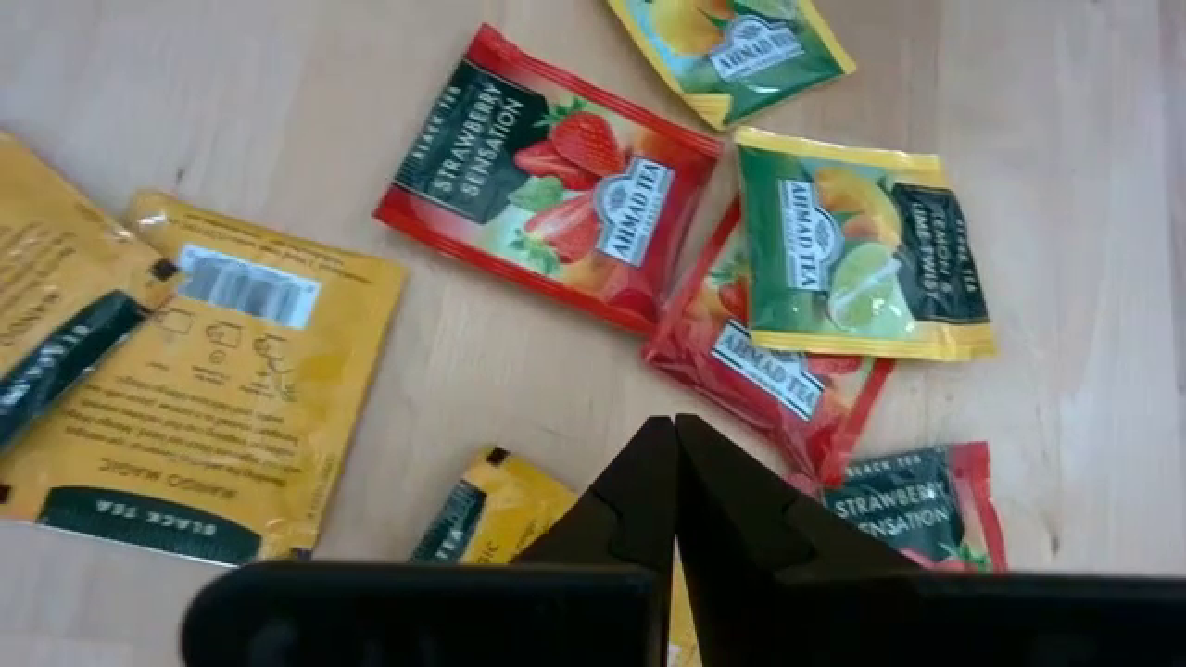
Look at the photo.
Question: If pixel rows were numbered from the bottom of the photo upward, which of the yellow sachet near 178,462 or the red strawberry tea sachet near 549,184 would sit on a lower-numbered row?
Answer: The yellow sachet

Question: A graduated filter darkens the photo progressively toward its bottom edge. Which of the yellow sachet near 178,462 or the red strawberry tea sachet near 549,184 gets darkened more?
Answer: The yellow sachet

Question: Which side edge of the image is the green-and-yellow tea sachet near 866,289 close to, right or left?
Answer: Right

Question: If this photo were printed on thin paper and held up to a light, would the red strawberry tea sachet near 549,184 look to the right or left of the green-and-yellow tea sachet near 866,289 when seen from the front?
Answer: Left

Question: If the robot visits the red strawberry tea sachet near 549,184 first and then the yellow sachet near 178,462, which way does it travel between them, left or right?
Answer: Left

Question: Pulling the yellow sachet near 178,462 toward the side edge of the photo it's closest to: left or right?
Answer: Left

